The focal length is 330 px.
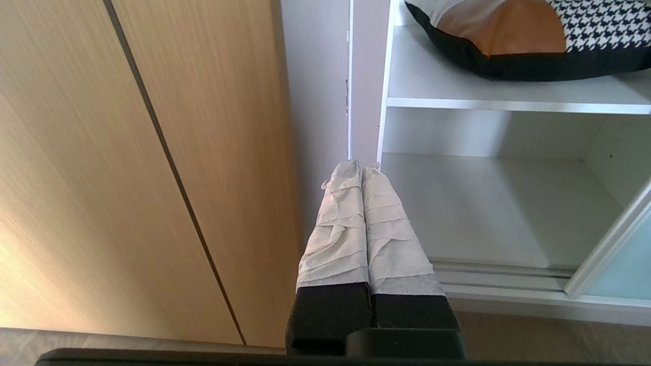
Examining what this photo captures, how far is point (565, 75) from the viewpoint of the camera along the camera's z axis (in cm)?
63.3

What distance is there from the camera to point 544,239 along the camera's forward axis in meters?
0.892

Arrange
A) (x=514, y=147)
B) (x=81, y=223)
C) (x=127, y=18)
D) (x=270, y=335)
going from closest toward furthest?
(x=127, y=18) < (x=81, y=223) < (x=270, y=335) < (x=514, y=147)

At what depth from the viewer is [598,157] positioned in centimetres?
101.8

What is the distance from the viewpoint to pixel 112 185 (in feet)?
1.596

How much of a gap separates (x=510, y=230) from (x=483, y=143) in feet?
1.106

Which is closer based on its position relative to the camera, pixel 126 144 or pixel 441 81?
pixel 126 144

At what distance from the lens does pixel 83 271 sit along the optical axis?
65.0cm

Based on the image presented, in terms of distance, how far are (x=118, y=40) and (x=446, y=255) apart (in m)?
0.818

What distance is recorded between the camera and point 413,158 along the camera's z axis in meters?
1.139

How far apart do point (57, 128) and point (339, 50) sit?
38.6 cm

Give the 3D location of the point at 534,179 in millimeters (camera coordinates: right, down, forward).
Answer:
(673, -30, 1053)

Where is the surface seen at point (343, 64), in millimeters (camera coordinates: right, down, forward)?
(25, -176, 466)

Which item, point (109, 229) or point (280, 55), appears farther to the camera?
point (109, 229)

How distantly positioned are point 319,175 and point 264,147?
19.2 centimetres

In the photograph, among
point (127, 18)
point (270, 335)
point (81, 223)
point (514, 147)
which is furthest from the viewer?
point (514, 147)

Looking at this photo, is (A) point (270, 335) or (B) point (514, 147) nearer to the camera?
(A) point (270, 335)

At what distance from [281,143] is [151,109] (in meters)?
0.161

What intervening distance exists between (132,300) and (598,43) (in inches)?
41.41

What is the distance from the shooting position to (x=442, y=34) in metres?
0.645

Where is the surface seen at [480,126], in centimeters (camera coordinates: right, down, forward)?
(50.9, -20.4, 107.6)

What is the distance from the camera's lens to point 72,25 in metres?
0.340

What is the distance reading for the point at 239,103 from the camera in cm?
38.3
